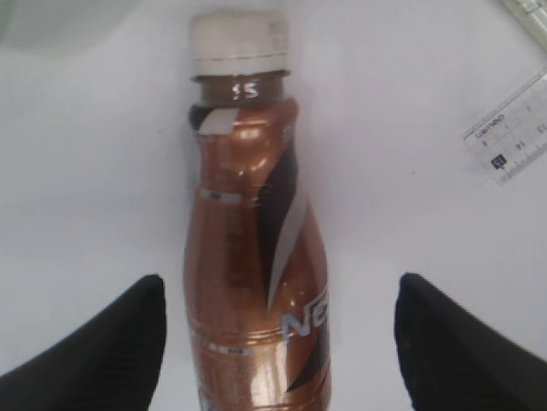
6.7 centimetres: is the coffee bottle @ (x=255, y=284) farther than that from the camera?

yes

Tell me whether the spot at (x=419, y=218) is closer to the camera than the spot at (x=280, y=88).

no

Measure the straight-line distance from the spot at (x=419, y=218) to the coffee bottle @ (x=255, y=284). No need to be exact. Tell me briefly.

9 centimetres

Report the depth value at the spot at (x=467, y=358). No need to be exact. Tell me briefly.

Maybe 8 centimetres.

